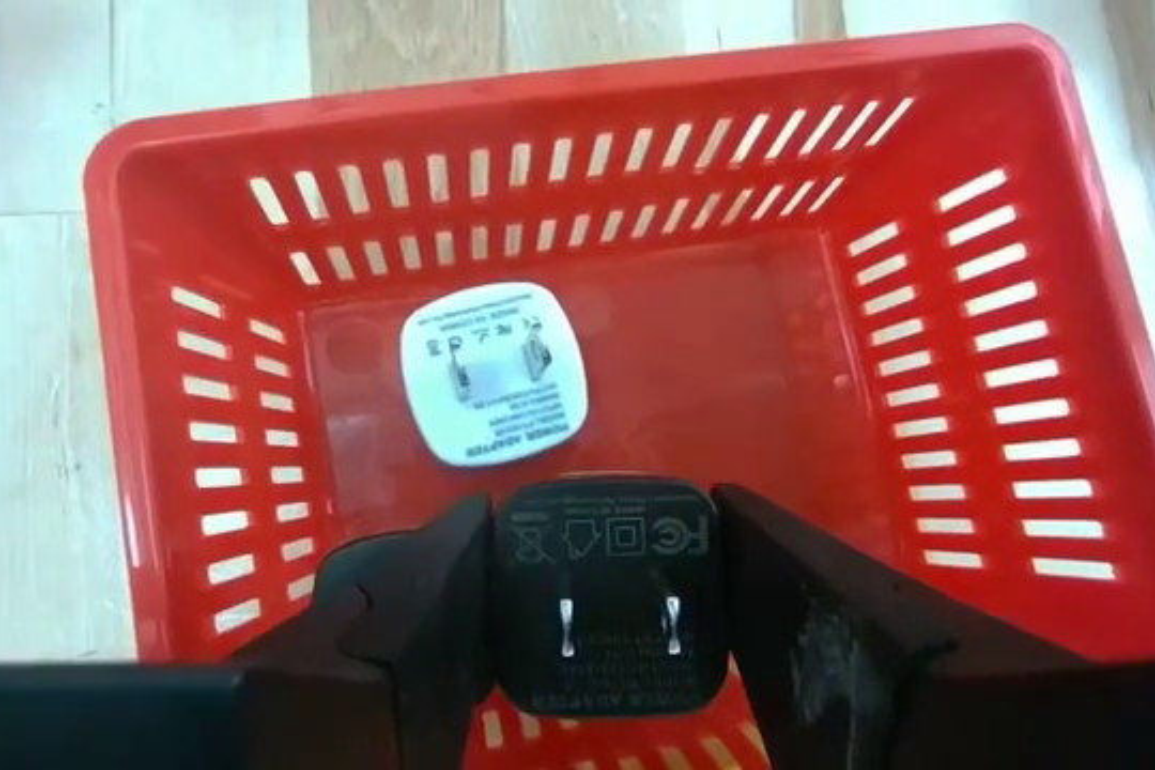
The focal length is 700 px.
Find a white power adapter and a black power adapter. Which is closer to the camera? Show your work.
White power adapter: pixel (493, 386), depth ≈ 11.6 cm
Black power adapter: pixel (608, 561), depth ≈ 9.2 cm
Depths: 9.2 < 11.6
Answer: black power adapter
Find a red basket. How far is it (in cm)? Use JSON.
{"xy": [927, 428], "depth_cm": 14.7}
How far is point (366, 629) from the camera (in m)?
0.063
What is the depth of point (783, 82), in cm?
11.0
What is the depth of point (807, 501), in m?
0.156
